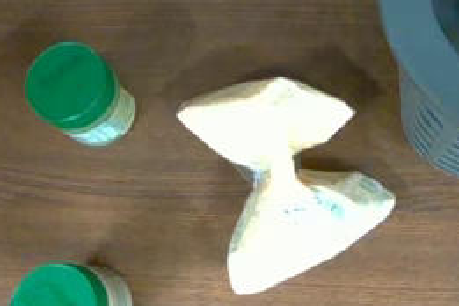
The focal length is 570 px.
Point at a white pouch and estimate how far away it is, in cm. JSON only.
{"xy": [259, 120], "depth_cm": 44.2}
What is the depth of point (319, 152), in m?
0.488
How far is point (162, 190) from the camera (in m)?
0.496
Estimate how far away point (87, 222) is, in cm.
49.7
